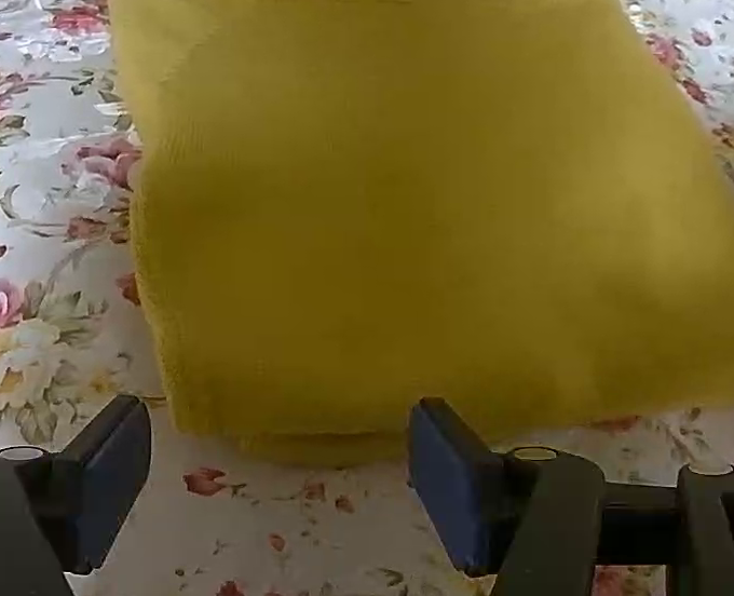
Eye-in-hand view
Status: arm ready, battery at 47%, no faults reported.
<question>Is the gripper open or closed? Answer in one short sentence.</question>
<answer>The gripper is open.</answer>
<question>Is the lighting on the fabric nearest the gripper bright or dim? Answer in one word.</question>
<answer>Dim</answer>
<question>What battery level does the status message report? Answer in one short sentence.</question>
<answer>The battery is at 47%.</answer>
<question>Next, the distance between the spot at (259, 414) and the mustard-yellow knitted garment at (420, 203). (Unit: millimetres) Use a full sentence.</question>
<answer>A string stretched from the spot at (259, 414) to the mustard-yellow knitted garment at (420, 203) would measure 85 millimeters.</answer>
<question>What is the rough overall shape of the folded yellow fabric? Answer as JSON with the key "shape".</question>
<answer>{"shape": "rectangular"}</answer>
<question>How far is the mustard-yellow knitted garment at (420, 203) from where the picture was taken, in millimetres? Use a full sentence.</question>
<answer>From the lens, the mustard-yellow knitted garment at (420, 203) is about 240 millimeters away.</answer>
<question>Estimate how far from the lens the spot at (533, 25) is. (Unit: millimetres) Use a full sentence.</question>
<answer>The spot at (533, 25) has a depth from the camera of 305 millimeters.</answer>
